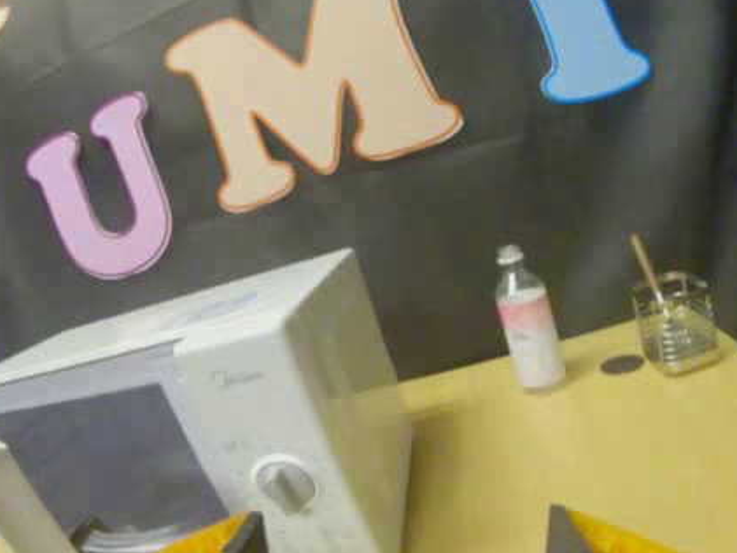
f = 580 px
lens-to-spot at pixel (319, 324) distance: 39.5 cm
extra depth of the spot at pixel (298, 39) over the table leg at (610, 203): no table leg in view
